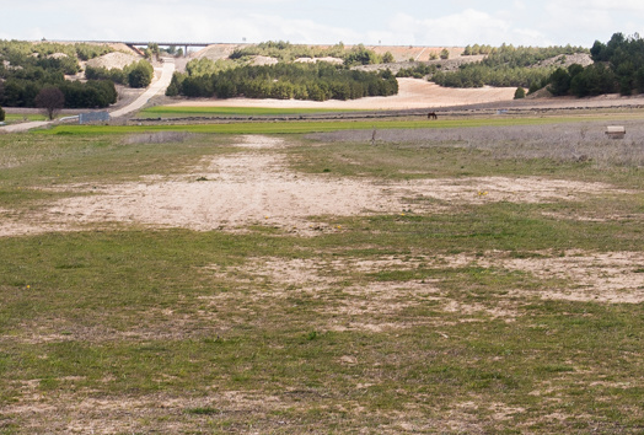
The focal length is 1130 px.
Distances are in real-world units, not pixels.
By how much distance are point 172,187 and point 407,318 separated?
76.1 ft

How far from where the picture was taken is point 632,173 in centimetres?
3773

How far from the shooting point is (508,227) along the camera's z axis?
76.1 ft

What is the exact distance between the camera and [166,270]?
17.7 m

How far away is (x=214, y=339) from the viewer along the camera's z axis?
12.3 meters

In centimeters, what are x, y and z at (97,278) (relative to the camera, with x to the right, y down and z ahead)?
(-333, 90, 1689)

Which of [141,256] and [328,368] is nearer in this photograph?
[328,368]

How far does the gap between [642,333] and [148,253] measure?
1003 centimetres

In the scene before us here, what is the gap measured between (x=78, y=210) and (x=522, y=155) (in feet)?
90.3

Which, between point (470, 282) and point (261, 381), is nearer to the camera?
point (261, 381)

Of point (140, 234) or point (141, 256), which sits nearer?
point (141, 256)

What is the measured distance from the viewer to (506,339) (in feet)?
39.6

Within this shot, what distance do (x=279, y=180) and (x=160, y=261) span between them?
1983 cm

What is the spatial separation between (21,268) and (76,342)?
6054 mm

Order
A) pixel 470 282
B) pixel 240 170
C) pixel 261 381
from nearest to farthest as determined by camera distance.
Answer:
pixel 261 381
pixel 470 282
pixel 240 170

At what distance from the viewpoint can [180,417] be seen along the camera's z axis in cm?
894

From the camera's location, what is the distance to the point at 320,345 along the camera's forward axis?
11849 millimetres

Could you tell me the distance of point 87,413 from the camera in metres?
9.07

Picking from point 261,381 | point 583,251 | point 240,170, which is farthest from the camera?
point 240,170

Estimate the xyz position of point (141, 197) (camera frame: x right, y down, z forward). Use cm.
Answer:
(-507, -58, 3200)

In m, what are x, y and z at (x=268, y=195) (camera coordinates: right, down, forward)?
(-1.51, -0.61, 32.12)

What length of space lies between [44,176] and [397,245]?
77.0 feet

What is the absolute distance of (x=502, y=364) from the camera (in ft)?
35.5
